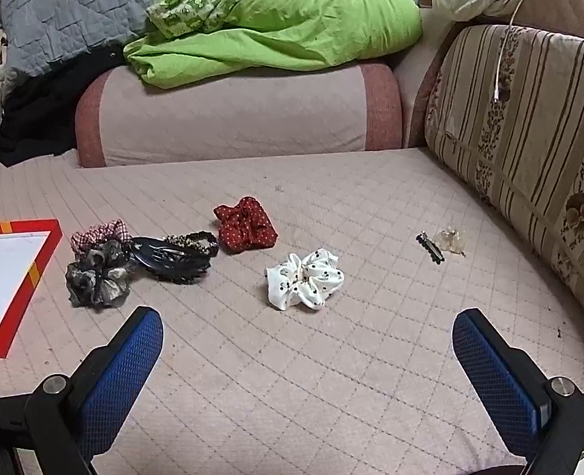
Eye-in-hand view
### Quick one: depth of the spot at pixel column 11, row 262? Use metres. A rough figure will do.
Estimated at 0.42 metres.

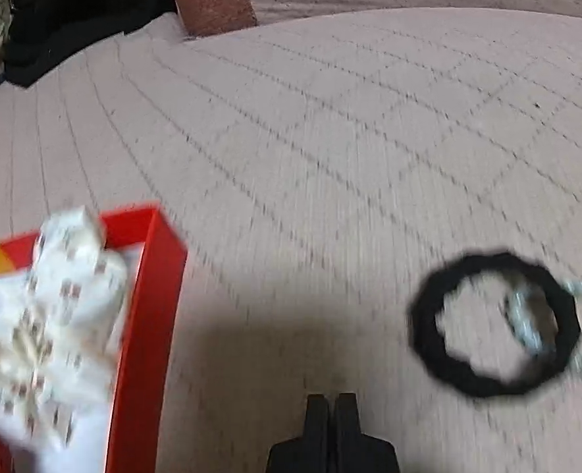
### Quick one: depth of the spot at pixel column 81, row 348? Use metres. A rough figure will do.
Estimated at 0.11 metres.

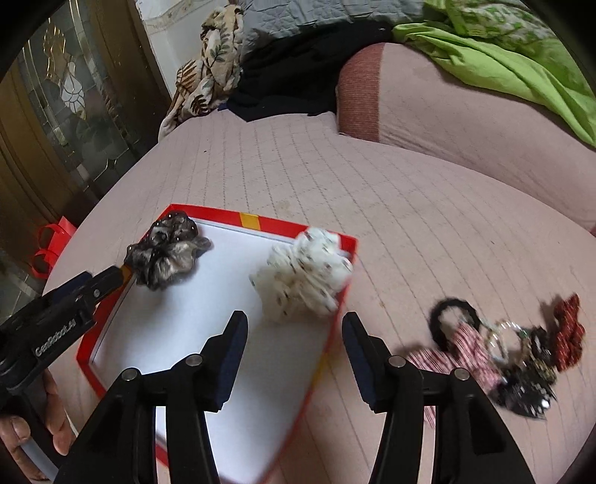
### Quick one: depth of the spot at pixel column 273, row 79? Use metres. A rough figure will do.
Estimated at 0.42 metres.

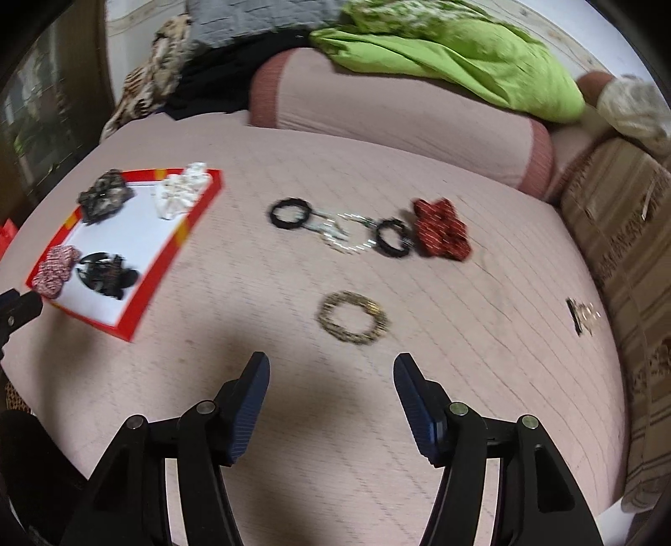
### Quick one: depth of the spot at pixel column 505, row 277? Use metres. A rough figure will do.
Estimated at 0.29 metres.

